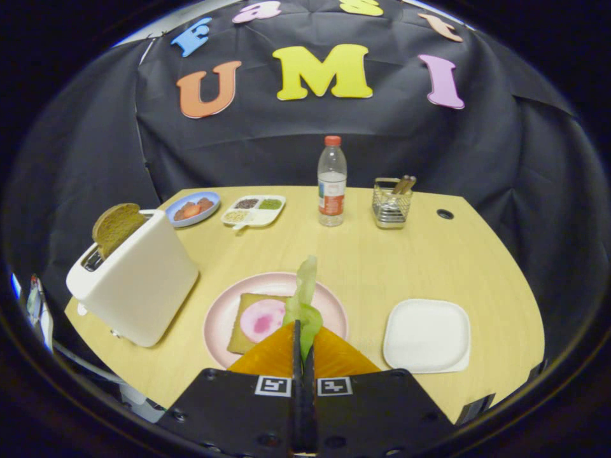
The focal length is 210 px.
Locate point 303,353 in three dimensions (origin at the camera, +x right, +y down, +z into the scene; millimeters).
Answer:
(-2, 80, 94)

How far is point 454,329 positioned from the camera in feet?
0.708

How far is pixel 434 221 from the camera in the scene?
1.633 feet

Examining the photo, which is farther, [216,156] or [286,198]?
[216,156]

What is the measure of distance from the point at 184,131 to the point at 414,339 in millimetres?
1101

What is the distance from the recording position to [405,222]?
49.8cm

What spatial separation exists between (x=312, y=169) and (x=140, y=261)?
0.718 metres

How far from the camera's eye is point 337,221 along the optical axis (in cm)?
49.2

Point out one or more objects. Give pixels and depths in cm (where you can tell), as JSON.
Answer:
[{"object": "leafy greens", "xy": [305, 292]}, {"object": "bread", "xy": [237, 342], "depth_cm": 22.0}]

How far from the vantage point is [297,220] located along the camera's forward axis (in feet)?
1.758

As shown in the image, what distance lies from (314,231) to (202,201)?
417 millimetres

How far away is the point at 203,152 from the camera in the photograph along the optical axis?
2.531 ft

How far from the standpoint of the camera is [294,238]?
0.469m

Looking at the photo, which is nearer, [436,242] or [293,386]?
[293,386]

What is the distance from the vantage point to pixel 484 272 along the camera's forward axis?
12.00 inches

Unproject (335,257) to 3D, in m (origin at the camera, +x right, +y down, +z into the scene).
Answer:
(0.059, 0.065, 0.404)

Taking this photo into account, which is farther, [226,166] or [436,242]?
[226,166]

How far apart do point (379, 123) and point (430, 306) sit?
0.721 meters
